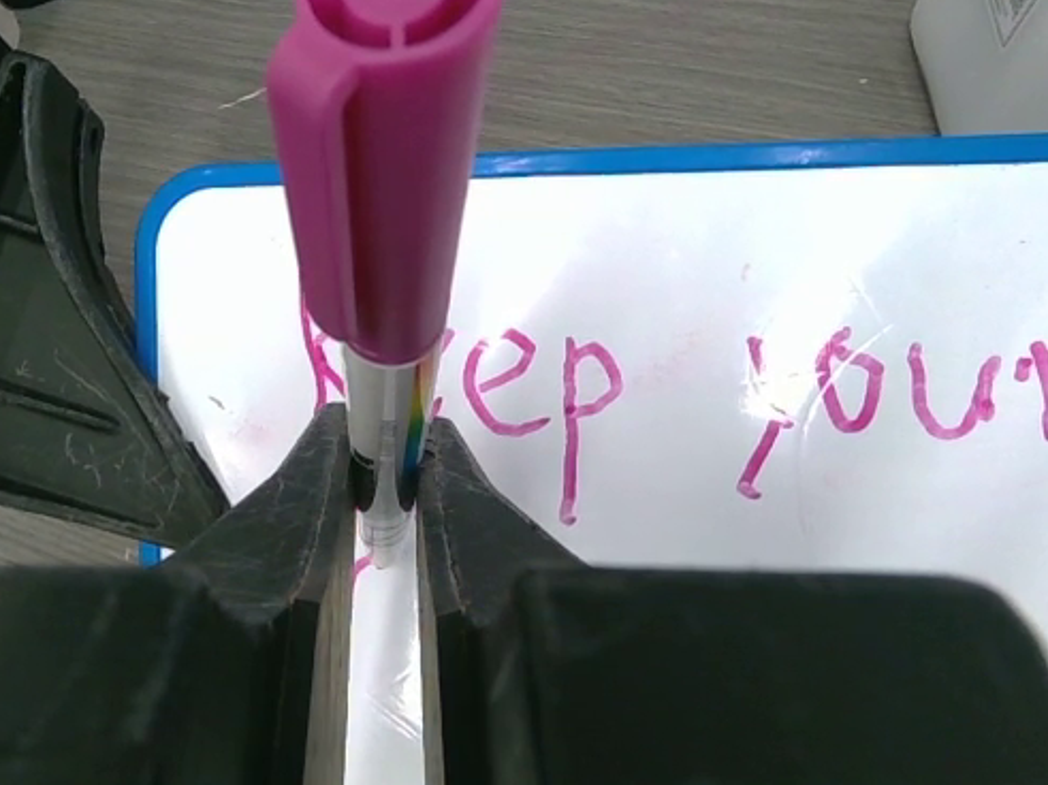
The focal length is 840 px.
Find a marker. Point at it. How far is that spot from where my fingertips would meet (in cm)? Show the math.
Where the fingertips would meet: pixel (386, 435), depth ≈ 14.9 cm
Marker: pixel (389, 101), depth ≈ 4.9 cm
Ahead = object depth − fingertip depth = 4.9 − 14.9 = -10.0 cm
Right of the fingertips ≈ 0.2 cm
Down from the fingertips ≈ -3.2 cm
Total distance = √(ahead² + right² + down²) = √((-10.0)² + 0.2² + (-3.2)²) = 10.5 cm
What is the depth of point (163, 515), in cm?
19.7
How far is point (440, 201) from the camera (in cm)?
6.0
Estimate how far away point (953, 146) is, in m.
0.164
